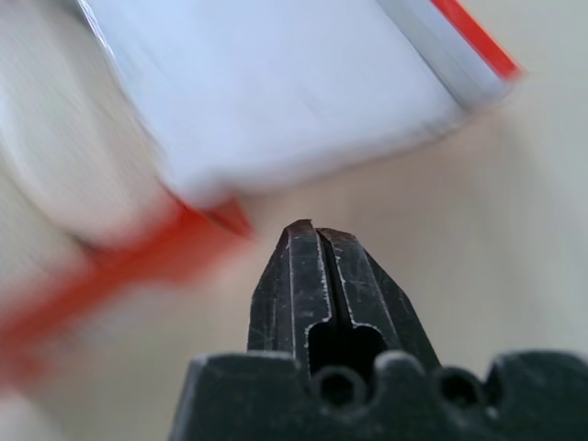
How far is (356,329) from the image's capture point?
2.44 inches

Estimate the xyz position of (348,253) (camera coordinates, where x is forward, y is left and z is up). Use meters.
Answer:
(0.076, -0.012, -0.007)

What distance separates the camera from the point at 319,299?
6.4 cm

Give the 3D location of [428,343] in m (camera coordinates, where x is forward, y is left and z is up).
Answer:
(0.061, -0.024, -0.021)

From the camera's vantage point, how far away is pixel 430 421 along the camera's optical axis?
0.164 ft

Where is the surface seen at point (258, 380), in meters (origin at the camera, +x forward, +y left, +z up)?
(0.054, 0.005, -0.024)

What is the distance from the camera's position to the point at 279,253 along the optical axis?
0.257ft

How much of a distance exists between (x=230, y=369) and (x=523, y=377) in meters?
0.044

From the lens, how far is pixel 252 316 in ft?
0.221

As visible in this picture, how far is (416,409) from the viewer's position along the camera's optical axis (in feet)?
0.169

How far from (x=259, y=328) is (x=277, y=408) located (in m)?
0.016

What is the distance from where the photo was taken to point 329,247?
0.258 feet

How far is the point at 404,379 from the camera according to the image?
0.056 metres

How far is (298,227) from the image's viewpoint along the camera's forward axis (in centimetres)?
8.7

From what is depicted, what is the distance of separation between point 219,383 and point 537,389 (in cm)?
4.6
